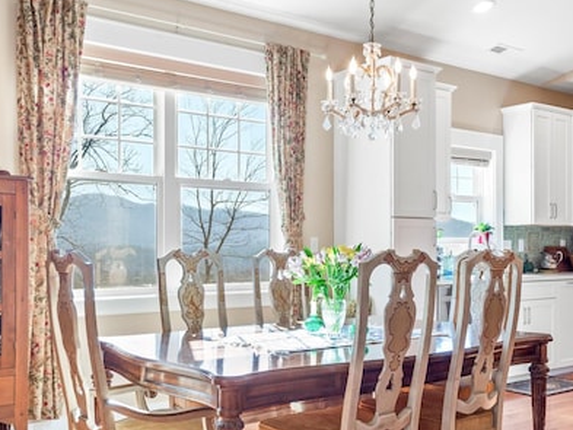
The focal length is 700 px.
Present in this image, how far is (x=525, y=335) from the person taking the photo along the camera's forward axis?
327 centimetres

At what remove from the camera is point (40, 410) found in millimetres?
3999

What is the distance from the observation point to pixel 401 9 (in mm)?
5388

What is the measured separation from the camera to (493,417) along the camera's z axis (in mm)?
2949

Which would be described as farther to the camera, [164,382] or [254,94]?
[254,94]

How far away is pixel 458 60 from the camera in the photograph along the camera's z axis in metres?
6.39

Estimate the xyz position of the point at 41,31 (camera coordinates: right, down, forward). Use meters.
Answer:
(-1.41, -1.06, 4.10)

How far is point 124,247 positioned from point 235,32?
170cm

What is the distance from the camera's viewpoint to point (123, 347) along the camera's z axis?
2869 millimetres

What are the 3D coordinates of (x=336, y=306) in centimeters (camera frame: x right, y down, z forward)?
(22, 41, 313)

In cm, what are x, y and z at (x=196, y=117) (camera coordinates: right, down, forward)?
(-62, -67, 490)

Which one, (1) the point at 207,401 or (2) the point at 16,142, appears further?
(2) the point at 16,142

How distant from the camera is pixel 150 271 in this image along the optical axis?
468 cm

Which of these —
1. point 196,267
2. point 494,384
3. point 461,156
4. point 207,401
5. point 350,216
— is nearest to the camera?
point 207,401

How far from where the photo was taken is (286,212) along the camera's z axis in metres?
5.13

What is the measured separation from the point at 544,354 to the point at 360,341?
1353 millimetres

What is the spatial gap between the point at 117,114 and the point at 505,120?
13.1 feet

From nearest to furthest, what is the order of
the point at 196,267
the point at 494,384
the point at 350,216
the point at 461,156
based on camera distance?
1. the point at 494,384
2. the point at 196,267
3. the point at 350,216
4. the point at 461,156

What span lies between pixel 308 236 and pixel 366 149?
2.64ft

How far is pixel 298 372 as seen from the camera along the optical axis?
2438mm

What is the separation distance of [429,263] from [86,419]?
4.35ft

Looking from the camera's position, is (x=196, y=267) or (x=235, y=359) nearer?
(x=235, y=359)

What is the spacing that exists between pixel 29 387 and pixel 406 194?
293 cm
